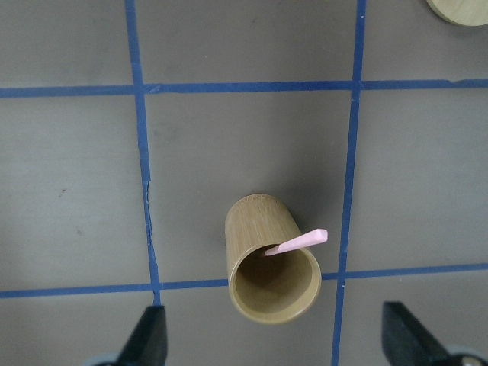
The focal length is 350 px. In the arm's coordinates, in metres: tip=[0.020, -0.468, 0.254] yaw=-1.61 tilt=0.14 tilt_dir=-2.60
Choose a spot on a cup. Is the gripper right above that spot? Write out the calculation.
Cup: at (273, 289)
Going straight down, the gripper lands at: (239, 183)
Offset right in the image: about 0.028 m
Offset up in the image: about -0.095 m
Image right, in the arm's axes = (cos(yaw), sin(yaw)) = (cos(-1.61), sin(-1.61)) = (-0.039, -0.999)
Image up, in the arm's axes = (-sin(yaw), cos(yaw)) = (0.999, -0.039)
Move = offset right * image right + offset up * image up = 0.028 * (-0.039, -0.999) + (-0.095) * (0.999, -0.039) = (-0.096, -0.024) m
Goal = tip + move = (0.020, -0.468) + (-0.096, -0.024) = (-0.076, -0.492) m
Distance to move = sqrt((-0.096)^2 + (-0.024)^2) = 0.099 m
Lined up (within 0.02 m)? 0.099 >= 0.02, so no
